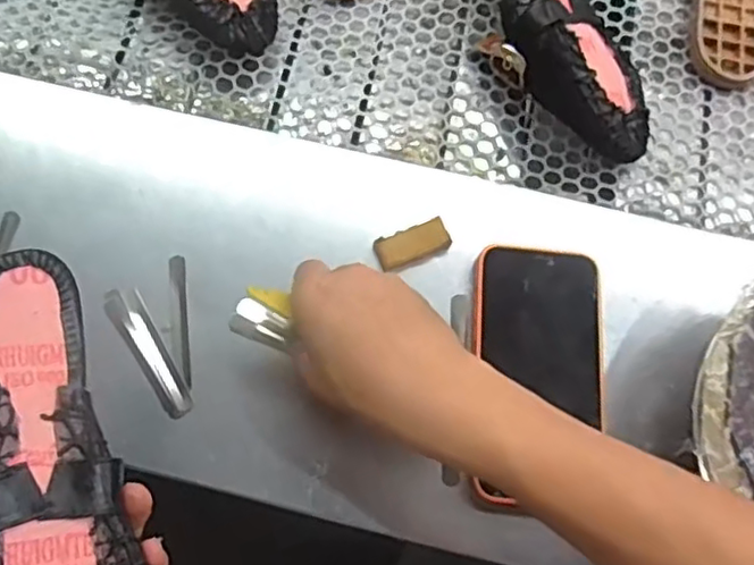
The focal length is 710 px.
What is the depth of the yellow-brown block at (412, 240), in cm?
48.3
